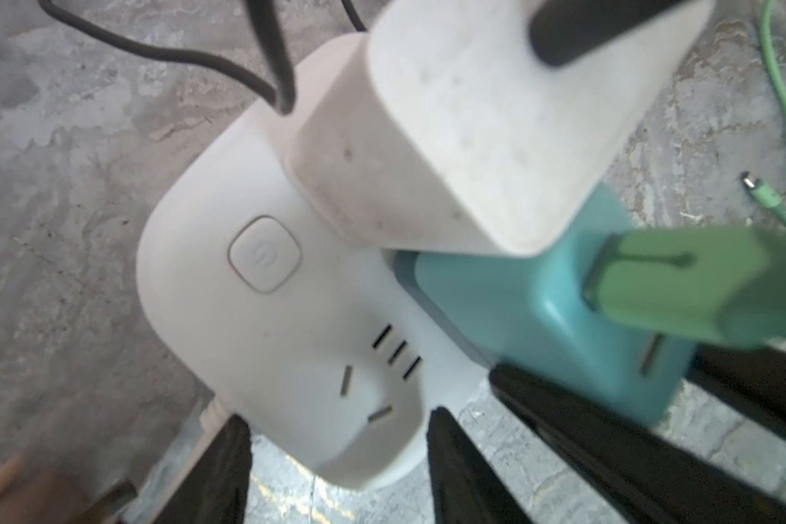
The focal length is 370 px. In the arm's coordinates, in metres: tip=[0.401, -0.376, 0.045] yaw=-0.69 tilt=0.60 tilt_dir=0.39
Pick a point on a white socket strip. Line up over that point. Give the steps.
White socket strip: pixel (279, 338)
Spot straight below the gripper: (335, 428)
Error right in the image ≈ -0.015 m
Error up in the image ≈ 0.023 m
Image right, in the arm's axes = (cos(yaw), sin(yaw)) = (cos(-0.69), sin(-0.69)) = (0.771, -0.637)
Image up, in the arm's axes = (-sin(yaw), cos(yaw)) = (0.637, 0.771)
Move = error right × image right + error up × image up = -0.015 × (0.771, -0.637) + 0.023 × (0.637, 0.771) = (0.003, 0.027) m
New position = tip + move = (0.401, -0.376) + (0.003, 0.027) = (0.404, -0.349) m
Length of the move = √(0.003² + 0.027²) = 0.027 m
Lined up before the move (within 0.02 m)? 0.027 ≥ 0.02, so no
